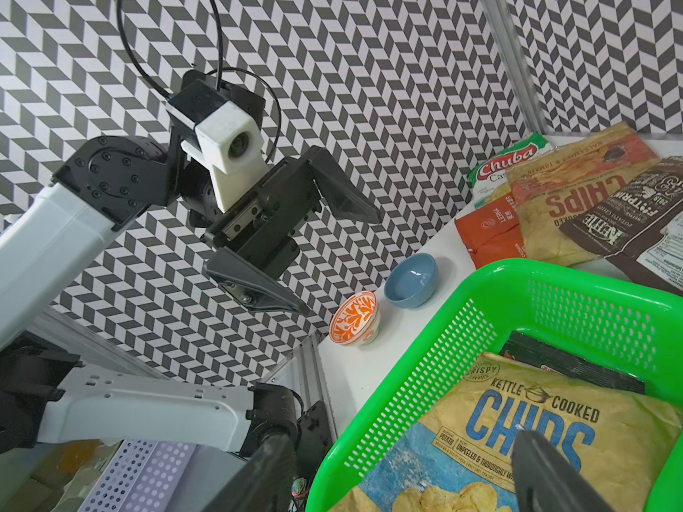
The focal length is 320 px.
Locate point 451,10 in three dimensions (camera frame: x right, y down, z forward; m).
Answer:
(0.217, -0.448, 0.601)

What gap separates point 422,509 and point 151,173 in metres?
0.368

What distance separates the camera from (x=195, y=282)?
2.227 feet

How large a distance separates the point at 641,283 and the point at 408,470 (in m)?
0.324

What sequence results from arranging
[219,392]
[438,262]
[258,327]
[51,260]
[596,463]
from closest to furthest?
[596,463], [51,260], [219,392], [438,262], [258,327]

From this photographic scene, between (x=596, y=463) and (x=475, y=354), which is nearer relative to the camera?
(x=596, y=463)

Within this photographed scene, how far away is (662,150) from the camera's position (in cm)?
43.1

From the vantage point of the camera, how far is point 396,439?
0.364 meters

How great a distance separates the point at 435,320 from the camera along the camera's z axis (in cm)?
38.1

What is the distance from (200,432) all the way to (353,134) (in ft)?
1.746

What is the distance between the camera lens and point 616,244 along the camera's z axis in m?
0.366

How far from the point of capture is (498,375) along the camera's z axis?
1.038ft

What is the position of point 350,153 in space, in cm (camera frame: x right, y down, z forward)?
(2.5, -19.7, 65.6)

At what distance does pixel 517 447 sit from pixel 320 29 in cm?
65.0

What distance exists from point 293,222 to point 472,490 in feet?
0.890

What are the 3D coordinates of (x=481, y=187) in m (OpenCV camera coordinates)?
(0.316, -0.142, 0.668)

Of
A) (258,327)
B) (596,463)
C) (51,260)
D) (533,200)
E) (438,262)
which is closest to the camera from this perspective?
(596,463)

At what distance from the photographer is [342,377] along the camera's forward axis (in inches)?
22.47

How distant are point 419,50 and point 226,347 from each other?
0.717 metres

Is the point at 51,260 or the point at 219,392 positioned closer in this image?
the point at 51,260

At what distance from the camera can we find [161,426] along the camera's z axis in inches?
15.10

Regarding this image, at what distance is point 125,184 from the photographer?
0.304m
